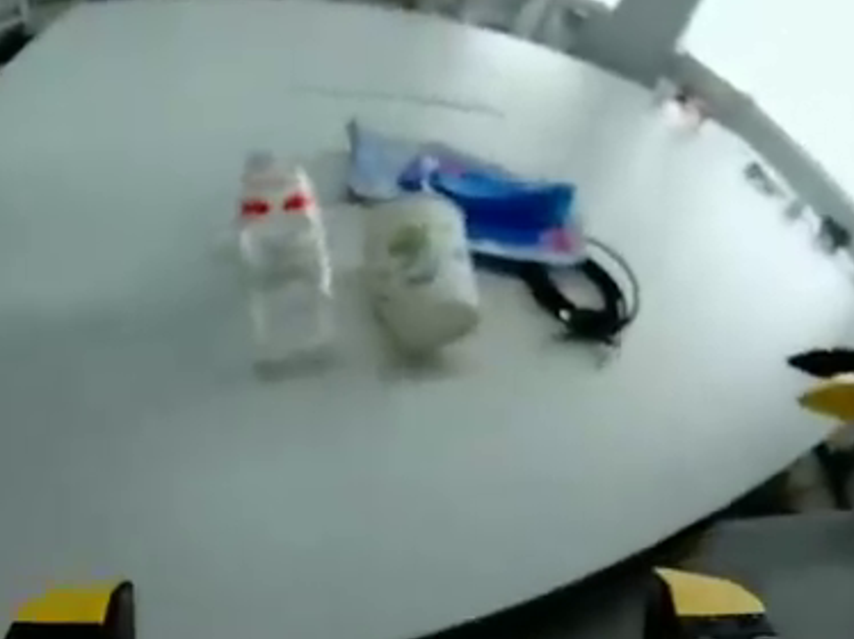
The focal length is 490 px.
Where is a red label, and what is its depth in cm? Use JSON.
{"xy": [293, 206], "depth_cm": 27.3}
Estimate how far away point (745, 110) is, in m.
1.645
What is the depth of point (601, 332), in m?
0.348
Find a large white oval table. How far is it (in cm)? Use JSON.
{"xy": [55, 480], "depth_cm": 20.5}
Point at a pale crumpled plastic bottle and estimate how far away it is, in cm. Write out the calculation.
Position in the image: (288, 284)
Opposite edges: (244, 263), (328, 252)
Apparent size = sqrt((328 - 244)^2 + (263 - 252)^2) = 85 px
Real size ≈ 5.1 cm
Distance from the camera = focal length * real size / apparent size = 490 * 5.1 / 85 = 29.4 cm
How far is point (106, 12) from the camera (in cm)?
63.6
